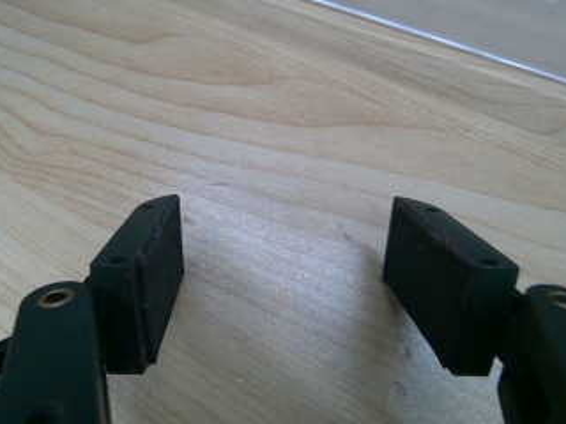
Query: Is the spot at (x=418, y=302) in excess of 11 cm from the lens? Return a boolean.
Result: False
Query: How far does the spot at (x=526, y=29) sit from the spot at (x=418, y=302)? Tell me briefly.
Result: Straight line: 11.6 cm.
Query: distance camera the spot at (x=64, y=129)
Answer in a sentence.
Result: The depth is 12.6 cm.
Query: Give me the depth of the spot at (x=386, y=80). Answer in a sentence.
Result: Its depth is about 14.8 cm.
